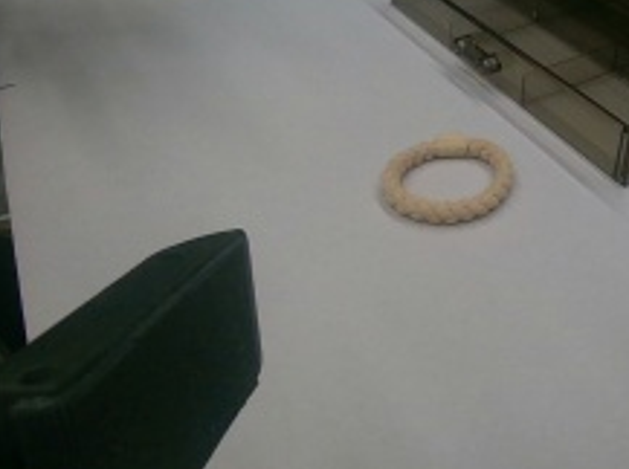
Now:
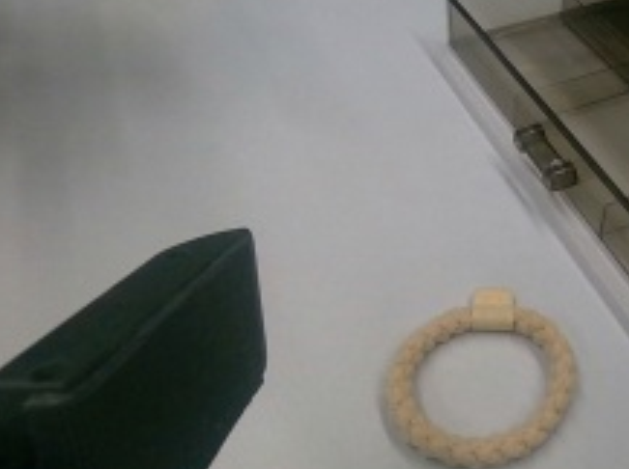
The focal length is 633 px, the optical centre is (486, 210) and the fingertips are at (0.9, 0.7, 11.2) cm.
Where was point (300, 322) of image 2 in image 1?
[309, 163]
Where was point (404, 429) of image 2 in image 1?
[399, 204]
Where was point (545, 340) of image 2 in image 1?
[489, 154]
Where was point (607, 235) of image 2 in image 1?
[527, 104]
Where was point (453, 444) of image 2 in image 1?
[435, 205]
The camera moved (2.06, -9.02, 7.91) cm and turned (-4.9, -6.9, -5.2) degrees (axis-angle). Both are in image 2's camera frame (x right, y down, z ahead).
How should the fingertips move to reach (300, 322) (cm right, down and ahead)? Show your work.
In image 1: (309, 163)
Lens distortion: small
Without the rotation = (309, 163) rotated by (4.9, 6.9, 5.2) degrees = (395, 98)
Shift in y = 98 - 322 = -224 px
Pixels from centre = 98 - 210 = -112 px
Depth = (focal length * move down - pixels from centre * move ahead) / shift = (633 * (-9.02) - (-112) * 7.91) / (-224) = (-5709.66 - (-885.92)) / (-224) = -4823.74 / (-224) = 21.5 cm
Right of the camera = (x - centre x) * depth / focal length = (300 - 486) * 21.5 / 633 = -6.3 cm
Down from the camera = (y - centre y) * depth / focal length = (322 - 210) * 21.5 / 633 = 3.8 cm
From the fingertips = (right, down, depth) - fingertips = (-6.3, 3.8, 21.5) - (0.9, 0.7, 11.2) = (-7.2, 3.1, 10.3) cm
Between the fingers? no
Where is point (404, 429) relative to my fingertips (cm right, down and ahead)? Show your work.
In image 1: (399, 204)
Lens distortion: small
Without the rotation = (399, 204) rotated by (4.9, 6.9, 5.2) degrees = (479, 146)
Shift in y = 146 - 429 = -283 px
Pixels from centre = 146 - 210 = -64 px
Depth = (focal length * move down - pixels from centre * move ahead) / shift = (633 * (-9.02) - (-64) * 7.91) / (-283) = (-5709.66 - (-506.24)) / (-283) = -5203.42 / (-283) = 18.4 cm
Right of the camera = (x - centre x) * depth / focal length = (404 - 486) * 18.4 / 633 = -2.4 cm
Down from the camera = (y - centre y) * depth / focal length = (429 - 210) * 18.4 / 633 = 6.4 cm
From the fingertips = (right, down, depth) - fingertips = (-2.4, 6.4, 18.4) - (0.9, 0.7, 11.2) = (-3.3, 5.7, 7.2) cm
Between the fingers? no
